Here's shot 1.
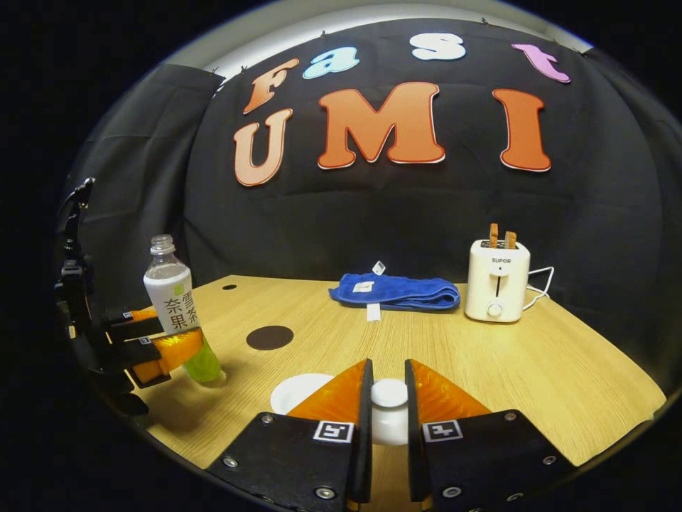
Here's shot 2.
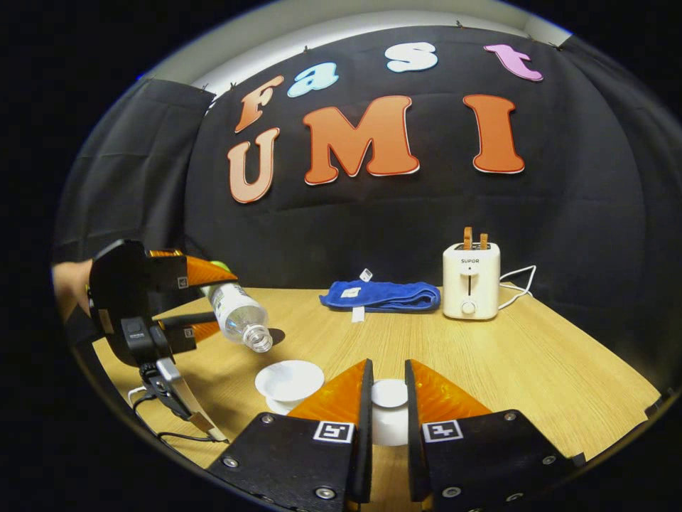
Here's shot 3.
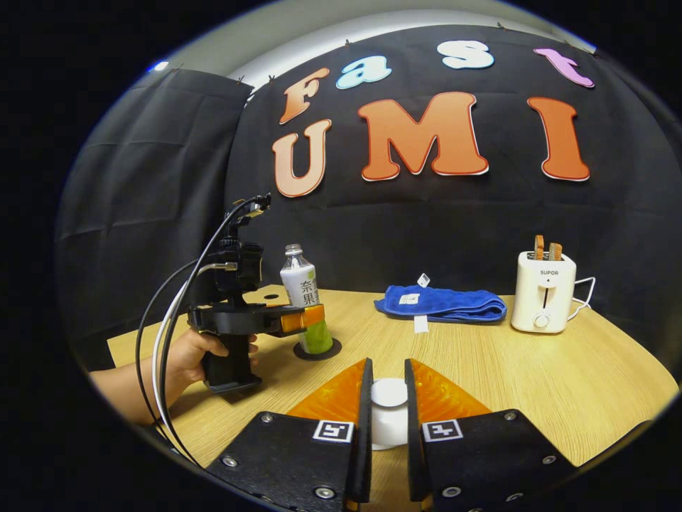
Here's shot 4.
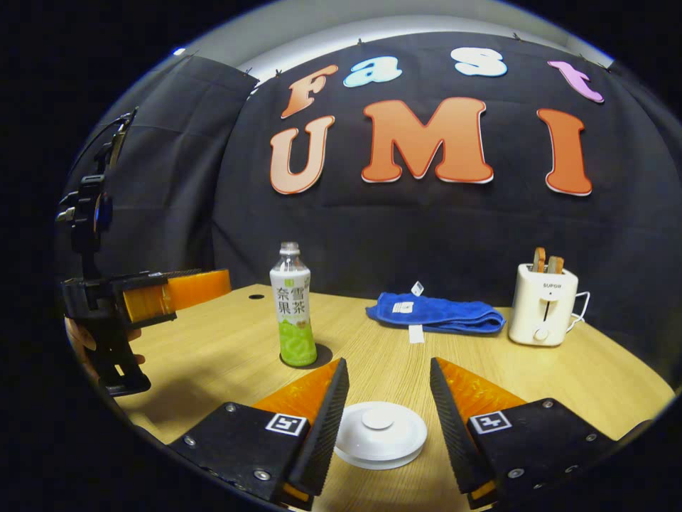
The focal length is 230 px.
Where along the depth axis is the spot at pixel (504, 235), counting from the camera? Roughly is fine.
47 cm
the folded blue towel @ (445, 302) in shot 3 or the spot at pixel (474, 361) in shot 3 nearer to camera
the spot at pixel (474, 361) in shot 3
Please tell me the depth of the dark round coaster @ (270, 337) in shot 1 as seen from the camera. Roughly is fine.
41 cm
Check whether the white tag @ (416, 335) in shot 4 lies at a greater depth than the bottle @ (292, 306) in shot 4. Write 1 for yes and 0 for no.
1
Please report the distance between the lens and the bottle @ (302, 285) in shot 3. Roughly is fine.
34 cm
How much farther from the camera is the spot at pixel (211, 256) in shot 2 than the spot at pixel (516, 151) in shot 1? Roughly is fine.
54 cm
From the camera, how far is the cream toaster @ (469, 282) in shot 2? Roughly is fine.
39 cm
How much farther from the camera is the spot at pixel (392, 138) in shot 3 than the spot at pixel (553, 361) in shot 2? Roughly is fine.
41 cm
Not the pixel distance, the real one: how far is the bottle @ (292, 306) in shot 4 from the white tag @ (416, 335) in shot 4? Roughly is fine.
28 cm
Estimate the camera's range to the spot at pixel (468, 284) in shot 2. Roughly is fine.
39 cm
